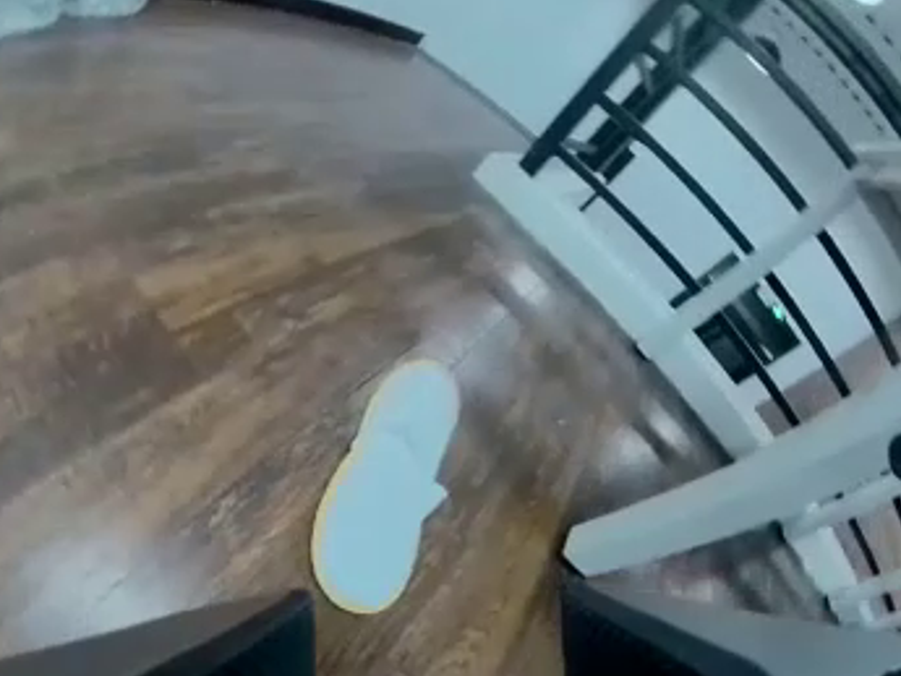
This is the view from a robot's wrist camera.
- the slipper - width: 4.7 in.
